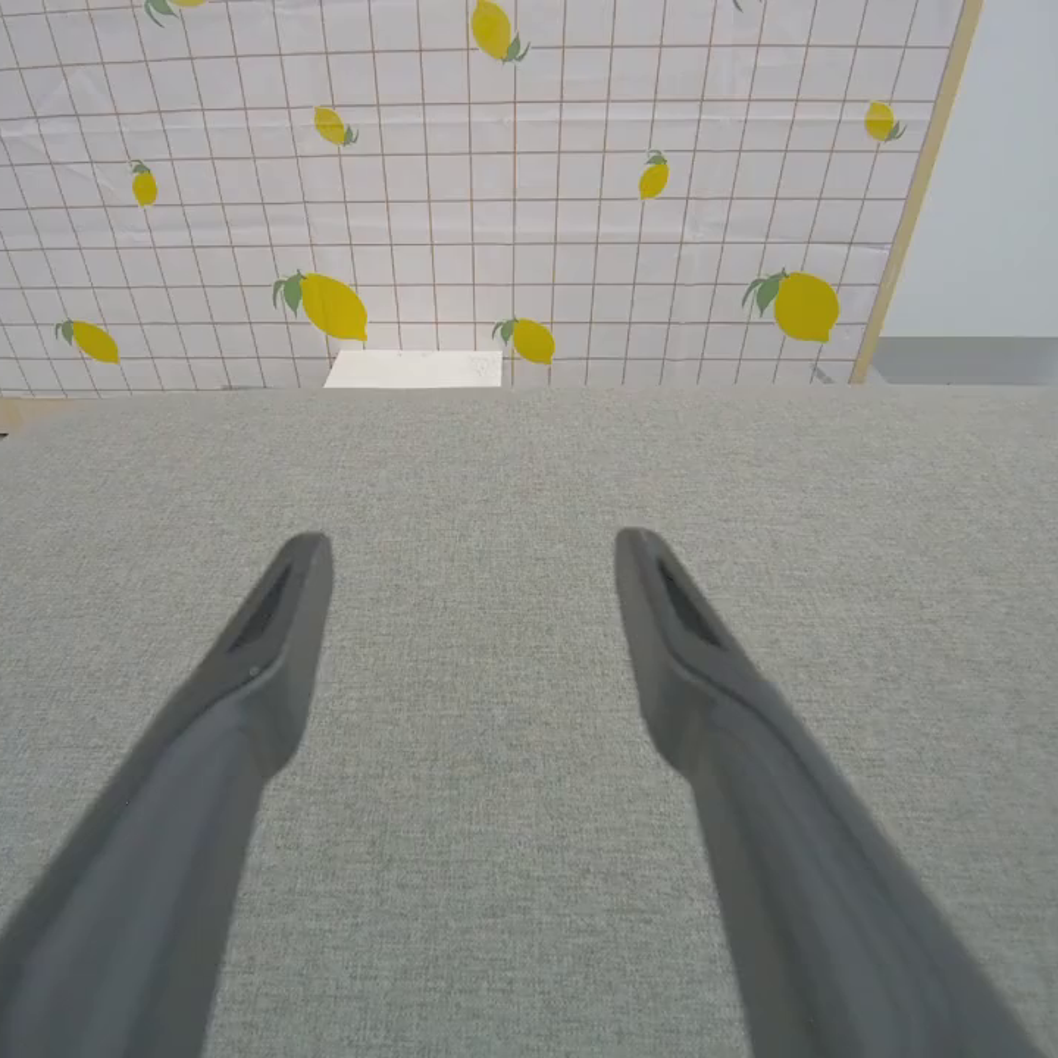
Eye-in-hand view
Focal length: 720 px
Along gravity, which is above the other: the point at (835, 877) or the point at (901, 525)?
point at (835, 877)

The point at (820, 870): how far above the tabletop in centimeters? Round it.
15

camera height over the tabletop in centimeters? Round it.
21

